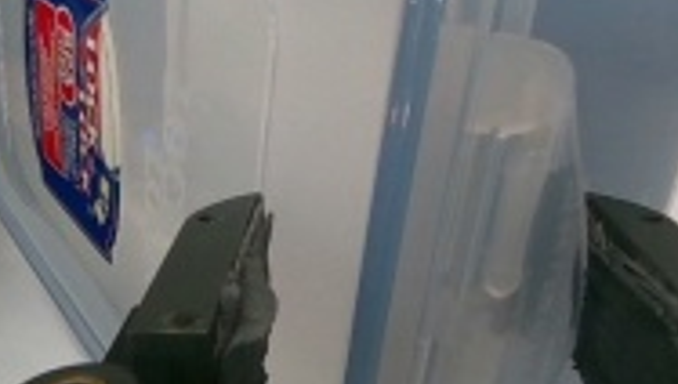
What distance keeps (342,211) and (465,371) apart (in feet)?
0.087

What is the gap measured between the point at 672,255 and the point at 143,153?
4.71 inches

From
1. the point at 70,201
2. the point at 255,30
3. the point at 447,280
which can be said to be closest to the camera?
the point at 447,280

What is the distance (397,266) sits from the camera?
0.089 metres

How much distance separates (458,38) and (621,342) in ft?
0.127

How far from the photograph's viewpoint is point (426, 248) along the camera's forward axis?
0.090 metres

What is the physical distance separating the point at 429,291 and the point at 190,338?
3.3cm

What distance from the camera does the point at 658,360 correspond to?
3.11 inches

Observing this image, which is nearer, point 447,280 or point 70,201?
point 447,280

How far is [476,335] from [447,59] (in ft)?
0.120

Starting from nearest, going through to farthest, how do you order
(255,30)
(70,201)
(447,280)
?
(447,280), (255,30), (70,201)

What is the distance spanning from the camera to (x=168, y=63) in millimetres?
155

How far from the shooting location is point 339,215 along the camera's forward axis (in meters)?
0.098

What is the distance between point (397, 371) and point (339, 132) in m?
0.030

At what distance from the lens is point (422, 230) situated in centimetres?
8.9

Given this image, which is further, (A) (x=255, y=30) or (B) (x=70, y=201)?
(B) (x=70, y=201)

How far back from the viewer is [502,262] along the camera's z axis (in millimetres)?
96

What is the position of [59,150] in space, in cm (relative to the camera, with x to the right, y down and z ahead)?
(-7.4, -1.1, 21.1)

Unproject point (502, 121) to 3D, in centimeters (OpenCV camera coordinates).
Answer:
(1.8, -0.8, 8.7)

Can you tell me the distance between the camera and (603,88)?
0.104 meters

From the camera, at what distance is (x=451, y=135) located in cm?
8.5

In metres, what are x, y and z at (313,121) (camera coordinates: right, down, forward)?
(-0.003, -0.009, 0.102)
